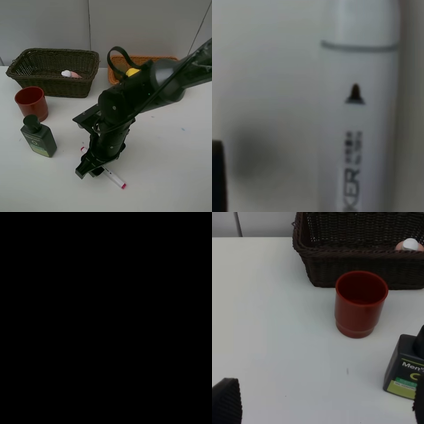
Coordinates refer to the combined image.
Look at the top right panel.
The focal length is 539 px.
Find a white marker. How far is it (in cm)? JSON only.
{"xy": [360, 80], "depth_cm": 11.0}
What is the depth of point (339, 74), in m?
0.111
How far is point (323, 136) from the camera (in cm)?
11.7
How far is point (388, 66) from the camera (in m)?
0.110
